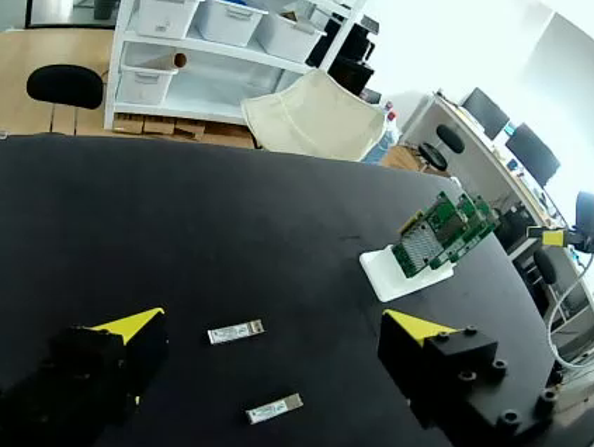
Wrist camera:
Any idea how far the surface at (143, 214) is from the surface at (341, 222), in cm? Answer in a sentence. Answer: The vector from the surface at (143, 214) to the surface at (341, 222) has a length of 29.2 centimeters.
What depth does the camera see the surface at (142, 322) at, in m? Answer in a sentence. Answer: The range from the camera to the surface at (142, 322) is 0.088 meters.
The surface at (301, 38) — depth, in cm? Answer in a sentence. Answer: The surface at (301, 38) lies at roughly 132.6 centimeters from the camera.
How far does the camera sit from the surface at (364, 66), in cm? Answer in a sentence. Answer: The surface at (364, 66) lies at roughly 166.3 centimeters from the camera.
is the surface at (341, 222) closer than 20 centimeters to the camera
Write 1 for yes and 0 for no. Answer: 0
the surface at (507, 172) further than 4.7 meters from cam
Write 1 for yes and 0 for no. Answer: 0
